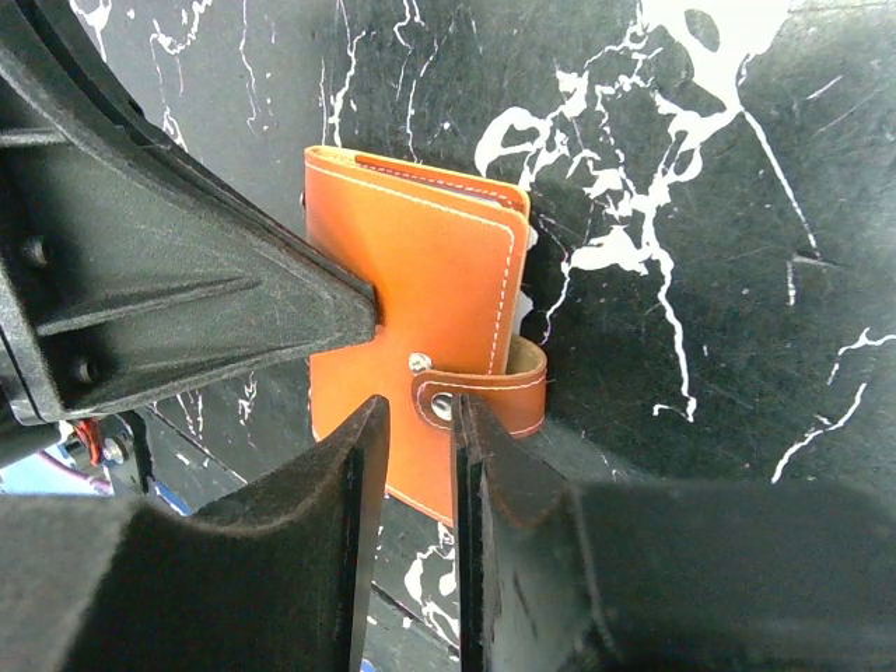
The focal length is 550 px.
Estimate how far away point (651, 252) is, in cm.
13.0
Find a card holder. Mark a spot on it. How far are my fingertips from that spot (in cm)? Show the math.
Where the fingertips would meet: pixel (419, 403), depth ≈ 14.9 cm
Card holder: pixel (434, 237), depth ≈ 14.0 cm
Ahead = object depth - fingertip depth = 14.0 - 14.9 = -0.9 cm
Right of the fingertips ≈ 0.4 cm
Down from the fingertips ≈ -4.3 cm
Distance = √(ahead² + right² + down²) = √((-0.9)² + 0.4² + (-4.3)²) = 4.4 cm
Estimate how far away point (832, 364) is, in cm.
11.7
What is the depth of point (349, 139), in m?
0.167
